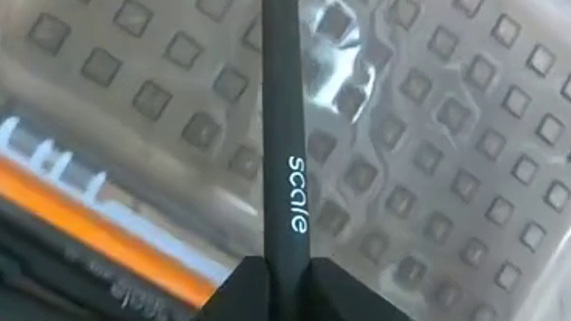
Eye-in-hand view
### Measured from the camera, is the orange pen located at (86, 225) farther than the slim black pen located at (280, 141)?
yes

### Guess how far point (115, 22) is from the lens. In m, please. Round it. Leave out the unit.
0.15

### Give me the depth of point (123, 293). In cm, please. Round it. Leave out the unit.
13

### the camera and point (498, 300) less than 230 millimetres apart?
yes

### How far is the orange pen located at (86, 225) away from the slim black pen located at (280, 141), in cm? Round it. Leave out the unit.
6

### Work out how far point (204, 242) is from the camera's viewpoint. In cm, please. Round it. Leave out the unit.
15

